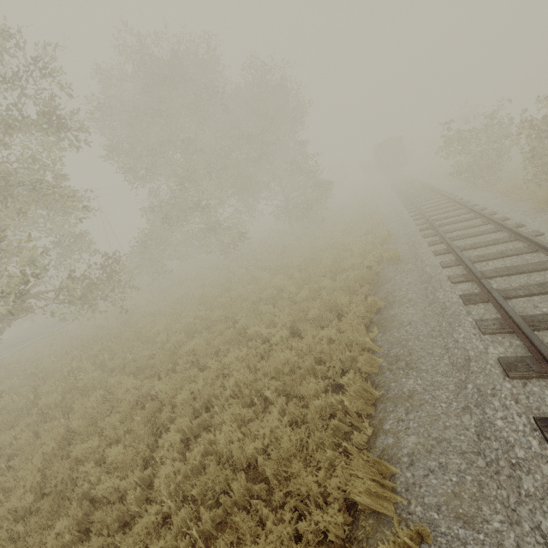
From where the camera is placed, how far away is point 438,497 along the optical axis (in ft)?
9.21

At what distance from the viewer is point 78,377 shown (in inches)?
350

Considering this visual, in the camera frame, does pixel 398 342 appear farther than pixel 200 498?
Yes

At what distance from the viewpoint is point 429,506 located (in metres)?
2.76

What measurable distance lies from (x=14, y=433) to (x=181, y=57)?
17.8 meters

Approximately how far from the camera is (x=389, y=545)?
253 cm

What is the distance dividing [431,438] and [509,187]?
565 inches

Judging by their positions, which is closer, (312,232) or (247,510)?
(247,510)

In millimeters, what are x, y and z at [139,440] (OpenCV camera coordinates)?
(-2722, 3362, 5531)

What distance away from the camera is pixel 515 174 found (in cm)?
1548

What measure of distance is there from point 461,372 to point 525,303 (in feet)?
6.88

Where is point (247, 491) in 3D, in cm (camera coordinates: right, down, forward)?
(-38, 317, 399)

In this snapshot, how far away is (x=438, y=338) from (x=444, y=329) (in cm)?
25

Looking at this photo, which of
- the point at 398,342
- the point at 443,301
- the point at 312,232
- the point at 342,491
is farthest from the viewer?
the point at 312,232

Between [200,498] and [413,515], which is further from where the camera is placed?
[200,498]

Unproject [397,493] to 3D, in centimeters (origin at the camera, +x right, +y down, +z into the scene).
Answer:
(135, 240, 300)

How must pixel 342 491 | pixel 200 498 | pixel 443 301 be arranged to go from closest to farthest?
1. pixel 342 491
2. pixel 200 498
3. pixel 443 301

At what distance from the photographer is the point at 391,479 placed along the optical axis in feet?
10.4

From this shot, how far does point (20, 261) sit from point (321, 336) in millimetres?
8075

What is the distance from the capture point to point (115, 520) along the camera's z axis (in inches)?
165

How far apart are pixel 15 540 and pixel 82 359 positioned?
22.1 ft

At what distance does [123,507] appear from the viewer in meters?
4.21

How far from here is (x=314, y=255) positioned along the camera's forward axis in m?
13.1
